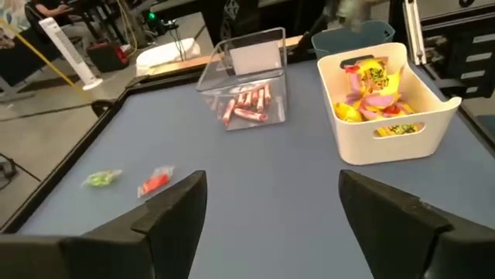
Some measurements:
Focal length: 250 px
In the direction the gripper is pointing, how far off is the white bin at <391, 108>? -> about 26.1 centimetres
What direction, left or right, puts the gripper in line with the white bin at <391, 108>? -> right
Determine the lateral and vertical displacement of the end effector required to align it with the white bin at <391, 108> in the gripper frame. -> right by 19.6 centimetres; down by 2.3 centimetres
